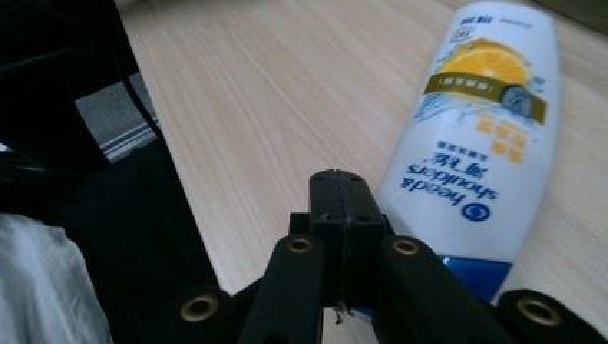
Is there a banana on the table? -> No, there isn't.
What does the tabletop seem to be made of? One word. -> Wood
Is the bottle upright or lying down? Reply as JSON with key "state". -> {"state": "lying down"}
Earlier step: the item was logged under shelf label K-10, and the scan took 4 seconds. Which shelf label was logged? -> The shelf label logged was K-10.
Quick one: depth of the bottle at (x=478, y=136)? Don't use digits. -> twelve centimetres
